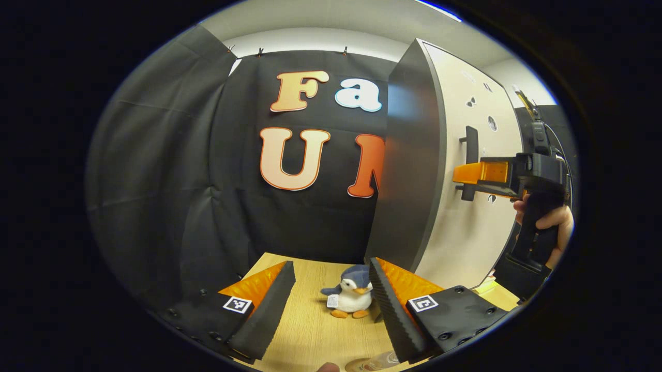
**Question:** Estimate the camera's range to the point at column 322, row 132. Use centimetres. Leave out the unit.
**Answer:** 70

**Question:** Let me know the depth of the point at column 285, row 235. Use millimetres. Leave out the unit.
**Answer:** 742

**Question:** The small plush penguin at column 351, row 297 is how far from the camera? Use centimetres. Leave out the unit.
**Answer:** 36

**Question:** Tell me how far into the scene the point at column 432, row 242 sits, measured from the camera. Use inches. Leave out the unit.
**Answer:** 10

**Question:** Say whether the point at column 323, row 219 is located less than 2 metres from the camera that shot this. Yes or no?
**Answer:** Yes

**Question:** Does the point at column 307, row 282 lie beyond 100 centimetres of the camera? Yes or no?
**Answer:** No

